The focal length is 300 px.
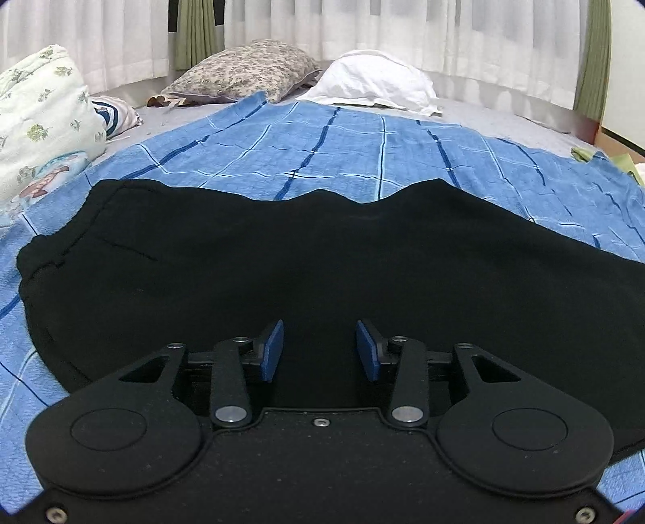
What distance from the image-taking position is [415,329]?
159 mm

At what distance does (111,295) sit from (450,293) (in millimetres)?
222

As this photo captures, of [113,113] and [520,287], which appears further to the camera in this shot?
[113,113]

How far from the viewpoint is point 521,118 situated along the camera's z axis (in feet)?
4.018

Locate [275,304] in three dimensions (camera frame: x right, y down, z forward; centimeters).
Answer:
(-2.6, 2.9, 17.0)

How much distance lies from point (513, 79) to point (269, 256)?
1687 mm

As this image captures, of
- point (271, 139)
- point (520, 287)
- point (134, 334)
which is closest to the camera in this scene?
point (134, 334)

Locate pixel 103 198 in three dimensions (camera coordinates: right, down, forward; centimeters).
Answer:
(-20.5, -5.2, 22.6)

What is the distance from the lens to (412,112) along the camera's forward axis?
33.26 inches

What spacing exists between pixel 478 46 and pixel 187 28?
1523 mm

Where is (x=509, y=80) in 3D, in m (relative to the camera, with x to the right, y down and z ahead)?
(0.995, -0.920, 1.157)

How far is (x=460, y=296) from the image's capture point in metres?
0.182

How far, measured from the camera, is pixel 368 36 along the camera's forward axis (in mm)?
1215

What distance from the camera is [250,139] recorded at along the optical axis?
0.476 m

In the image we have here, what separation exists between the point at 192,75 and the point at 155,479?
1141 mm

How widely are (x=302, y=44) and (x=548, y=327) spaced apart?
64.77 inches

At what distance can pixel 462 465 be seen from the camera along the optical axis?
0.041 m

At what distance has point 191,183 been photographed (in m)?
0.340

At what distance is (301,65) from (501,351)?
1.280 m

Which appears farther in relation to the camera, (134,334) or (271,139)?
(271,139)

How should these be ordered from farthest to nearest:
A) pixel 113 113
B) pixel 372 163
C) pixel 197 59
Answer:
pixel 197 59 > pixel 113 113 > pixel 372 163

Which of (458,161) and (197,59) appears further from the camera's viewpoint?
(197,59)

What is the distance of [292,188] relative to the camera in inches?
12.73
